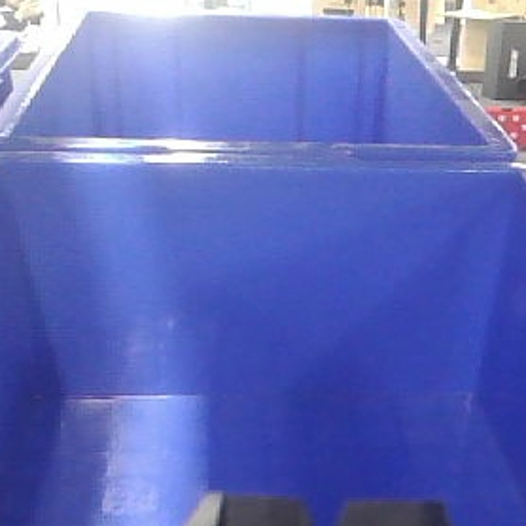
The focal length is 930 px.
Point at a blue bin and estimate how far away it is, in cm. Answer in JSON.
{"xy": [207, 82], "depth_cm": 98.5}
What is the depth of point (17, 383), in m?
0.564
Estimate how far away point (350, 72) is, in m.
0.985
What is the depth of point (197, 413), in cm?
61.6
